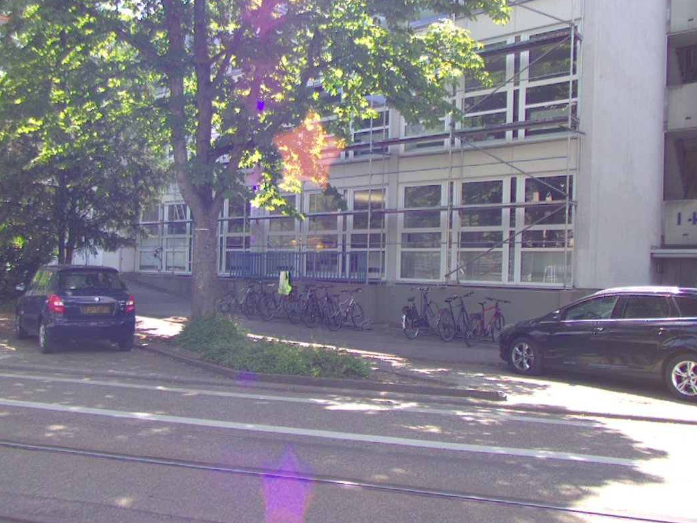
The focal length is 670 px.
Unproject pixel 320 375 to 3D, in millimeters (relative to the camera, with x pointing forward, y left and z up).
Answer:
(8957, 385, -1460)

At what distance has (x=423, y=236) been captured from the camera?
2205 cm

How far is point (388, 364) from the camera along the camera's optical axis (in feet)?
37.4

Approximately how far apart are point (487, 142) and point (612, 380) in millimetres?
9632

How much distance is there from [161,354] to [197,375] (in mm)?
2218

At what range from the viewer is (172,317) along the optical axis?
17.8m

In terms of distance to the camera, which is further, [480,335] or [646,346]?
[480,335]

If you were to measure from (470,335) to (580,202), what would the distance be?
4217mm

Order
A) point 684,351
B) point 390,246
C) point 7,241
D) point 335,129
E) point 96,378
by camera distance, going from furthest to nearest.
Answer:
point 390,246
point 7,241
point 335,129
point 684,351
point 96,378

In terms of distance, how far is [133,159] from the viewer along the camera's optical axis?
15256mm

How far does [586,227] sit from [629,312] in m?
7.53

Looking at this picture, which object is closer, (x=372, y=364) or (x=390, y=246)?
(x=372, y=364)

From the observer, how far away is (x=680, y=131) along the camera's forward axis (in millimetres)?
25064

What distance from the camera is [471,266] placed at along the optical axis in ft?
65.2

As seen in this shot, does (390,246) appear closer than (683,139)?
Yes

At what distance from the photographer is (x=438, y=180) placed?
795 inches

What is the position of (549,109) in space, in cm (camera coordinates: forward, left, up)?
(1883, -523, 387)

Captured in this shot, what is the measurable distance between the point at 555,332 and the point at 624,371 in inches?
48.1

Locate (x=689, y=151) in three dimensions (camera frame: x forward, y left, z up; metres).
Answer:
(27.16, -12.48, 3.93)

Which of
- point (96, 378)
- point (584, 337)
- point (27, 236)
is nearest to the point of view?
point (96, 378)

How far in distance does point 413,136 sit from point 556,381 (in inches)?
430

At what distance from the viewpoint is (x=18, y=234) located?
16946 mm

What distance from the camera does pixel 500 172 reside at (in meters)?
19.1
